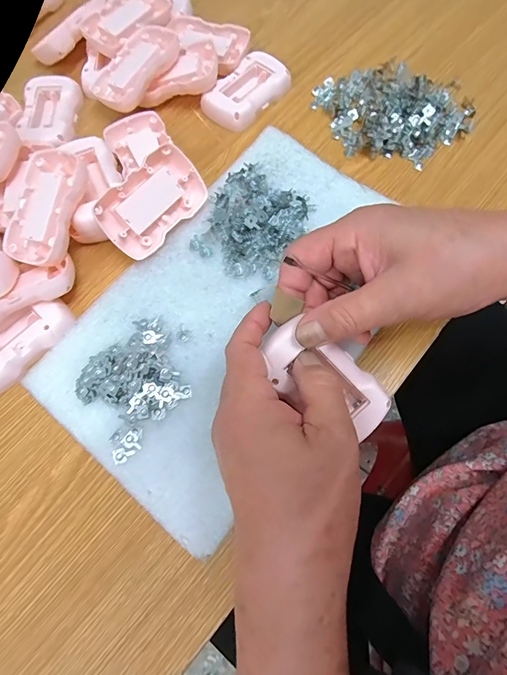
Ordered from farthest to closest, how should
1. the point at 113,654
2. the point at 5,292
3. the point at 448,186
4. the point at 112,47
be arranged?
the point at 112,47 → the point at 448,186 → the point at 5,292 → the point at 113,654

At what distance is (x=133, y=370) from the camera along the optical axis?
0.892ft

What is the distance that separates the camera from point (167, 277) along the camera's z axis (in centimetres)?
30.4

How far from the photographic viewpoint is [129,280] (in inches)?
11.93

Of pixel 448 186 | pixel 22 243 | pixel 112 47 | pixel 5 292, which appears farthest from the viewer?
pixel 112 47

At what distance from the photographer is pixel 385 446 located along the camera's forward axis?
0.656m

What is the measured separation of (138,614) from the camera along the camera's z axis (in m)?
0.239

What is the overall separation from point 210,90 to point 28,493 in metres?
0.377

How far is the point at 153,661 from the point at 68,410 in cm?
17.0

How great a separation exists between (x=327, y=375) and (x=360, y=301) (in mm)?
43

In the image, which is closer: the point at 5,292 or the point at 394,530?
the point at 5,292

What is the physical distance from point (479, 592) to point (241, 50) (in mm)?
508

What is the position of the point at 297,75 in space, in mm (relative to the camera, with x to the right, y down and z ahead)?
(46, -272, 388)

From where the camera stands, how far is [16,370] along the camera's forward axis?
0.282 m

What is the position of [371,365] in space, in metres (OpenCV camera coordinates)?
(0.088, 0.021, 0.279)

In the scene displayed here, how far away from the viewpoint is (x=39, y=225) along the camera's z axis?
0.947 feet

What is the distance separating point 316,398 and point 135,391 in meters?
0.139

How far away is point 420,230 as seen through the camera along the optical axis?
190 millimetres

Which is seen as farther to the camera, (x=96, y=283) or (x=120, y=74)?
(x=120, y=74)

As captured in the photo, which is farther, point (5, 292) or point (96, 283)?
point (96, 283)

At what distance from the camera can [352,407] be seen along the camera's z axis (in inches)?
9.35

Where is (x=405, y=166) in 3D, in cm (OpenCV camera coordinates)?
(14.0, -15.8, 34.4)

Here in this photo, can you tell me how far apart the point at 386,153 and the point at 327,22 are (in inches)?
7.68
